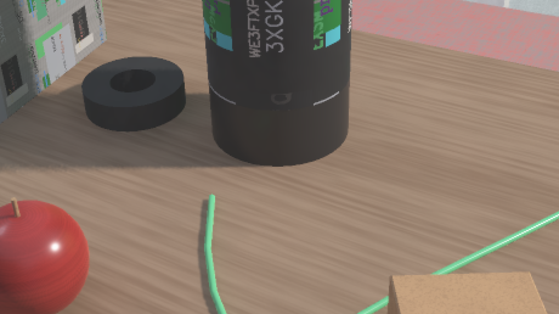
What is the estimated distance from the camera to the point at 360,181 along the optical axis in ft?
1.67

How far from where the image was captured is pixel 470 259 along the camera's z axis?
44.8cm

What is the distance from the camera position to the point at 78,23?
2.069 feet

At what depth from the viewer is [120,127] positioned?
558 mm

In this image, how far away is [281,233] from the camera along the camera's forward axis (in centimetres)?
47.2

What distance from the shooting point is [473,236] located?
467 millimetres

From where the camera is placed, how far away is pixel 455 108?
0.57 metres

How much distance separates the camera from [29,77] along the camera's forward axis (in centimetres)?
59.0

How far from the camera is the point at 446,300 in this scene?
34.4 cm
